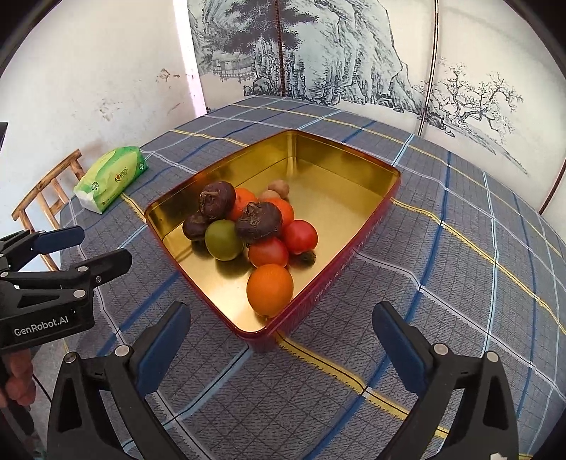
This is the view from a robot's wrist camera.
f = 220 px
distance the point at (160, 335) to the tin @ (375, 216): 18.2 centimetres
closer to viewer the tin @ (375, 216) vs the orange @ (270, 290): The orange
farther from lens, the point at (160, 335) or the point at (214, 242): The point at (214, 242)
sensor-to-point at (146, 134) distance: 82.6 centimetres
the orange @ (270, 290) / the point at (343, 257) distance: 6.0 centimetres
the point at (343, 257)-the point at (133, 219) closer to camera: The point at (343, 257)
